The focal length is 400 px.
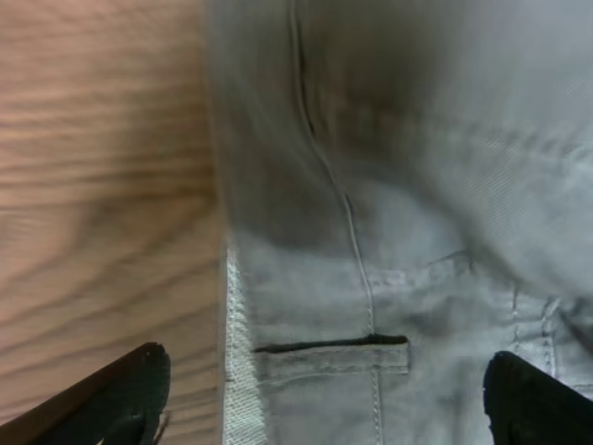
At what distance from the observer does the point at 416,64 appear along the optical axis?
0.105 metres

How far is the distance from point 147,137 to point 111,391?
2.78 inches

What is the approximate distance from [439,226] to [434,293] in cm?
2.3

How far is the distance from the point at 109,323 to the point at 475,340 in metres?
0.121

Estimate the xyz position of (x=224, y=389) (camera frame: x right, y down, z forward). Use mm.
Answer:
(-25, 58, 140)

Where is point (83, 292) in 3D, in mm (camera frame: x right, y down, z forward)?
(-68, 22, 134)

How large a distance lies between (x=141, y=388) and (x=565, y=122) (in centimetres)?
12.6

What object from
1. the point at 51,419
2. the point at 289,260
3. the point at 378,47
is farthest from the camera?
the point at 289,260

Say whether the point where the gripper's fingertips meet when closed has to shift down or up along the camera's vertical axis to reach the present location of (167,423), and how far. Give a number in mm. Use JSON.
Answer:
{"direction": "down", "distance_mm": 37}

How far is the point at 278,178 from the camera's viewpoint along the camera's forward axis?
0.387 feet

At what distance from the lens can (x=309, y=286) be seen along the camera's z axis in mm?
128

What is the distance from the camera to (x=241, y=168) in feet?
0.389

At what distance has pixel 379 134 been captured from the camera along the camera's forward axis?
0.358 feet

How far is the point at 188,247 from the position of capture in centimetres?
12.7

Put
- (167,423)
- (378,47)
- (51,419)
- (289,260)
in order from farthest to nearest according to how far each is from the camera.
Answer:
(167,423)
(289,260)
(378,47)
(51,419)

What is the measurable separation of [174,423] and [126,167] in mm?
91

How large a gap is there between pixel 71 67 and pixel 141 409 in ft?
0.299

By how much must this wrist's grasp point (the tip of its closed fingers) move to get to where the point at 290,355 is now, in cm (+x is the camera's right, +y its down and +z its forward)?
(-0.9, 1.0, 4.0)

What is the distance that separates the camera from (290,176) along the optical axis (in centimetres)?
11.7

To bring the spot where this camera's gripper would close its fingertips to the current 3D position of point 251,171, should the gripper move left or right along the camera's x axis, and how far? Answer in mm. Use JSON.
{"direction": "left", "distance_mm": 20}

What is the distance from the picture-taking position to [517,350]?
0.126 metres

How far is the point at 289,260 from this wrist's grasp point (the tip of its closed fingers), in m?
0.039

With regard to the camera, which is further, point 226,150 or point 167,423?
point 167,423

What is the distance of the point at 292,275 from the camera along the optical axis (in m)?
0.127

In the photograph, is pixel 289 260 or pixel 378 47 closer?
pixel 378 47

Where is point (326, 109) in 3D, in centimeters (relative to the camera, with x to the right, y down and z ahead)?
(0.9, -3.1, 11.0)

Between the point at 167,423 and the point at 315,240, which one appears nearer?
the point at 315,240
